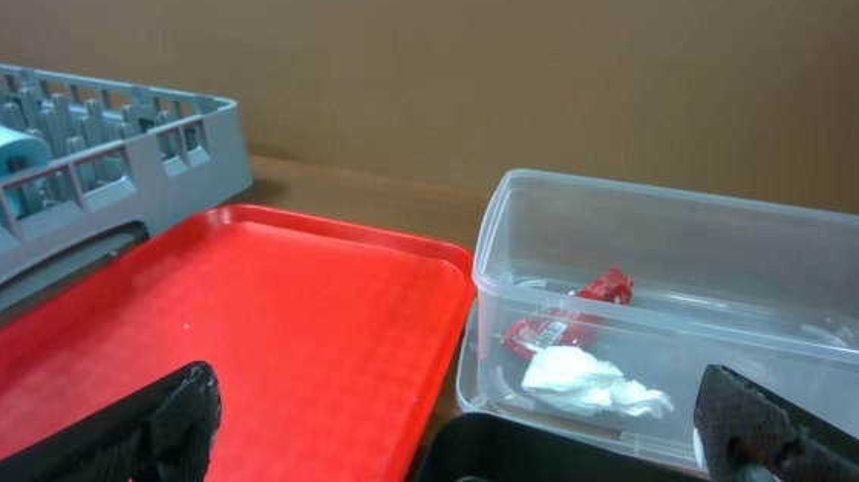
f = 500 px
Prompt: Relative to the hand, does the white tissue at (x=573, y=381) fall on the left or right?
Response: right

Prompt: Find the distance between the white tissue at (x=573, y=381) and the camera. Give it in m.
Response: 0.295

